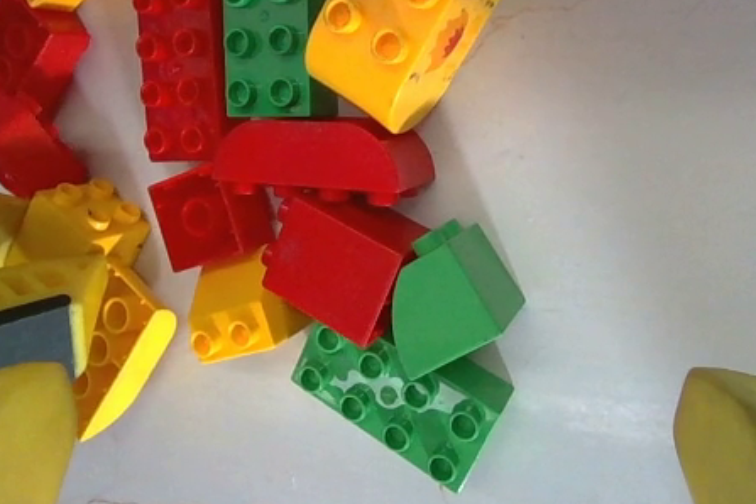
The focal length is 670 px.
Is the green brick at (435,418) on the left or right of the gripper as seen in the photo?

right

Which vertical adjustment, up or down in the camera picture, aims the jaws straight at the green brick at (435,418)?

down

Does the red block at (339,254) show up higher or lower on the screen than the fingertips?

higher

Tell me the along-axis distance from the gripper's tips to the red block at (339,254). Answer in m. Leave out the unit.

0.091

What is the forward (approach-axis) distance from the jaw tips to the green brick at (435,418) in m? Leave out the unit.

0.074

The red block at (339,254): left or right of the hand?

left

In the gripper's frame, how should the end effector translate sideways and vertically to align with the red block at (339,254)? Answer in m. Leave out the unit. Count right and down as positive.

[-0.010, 0.038]

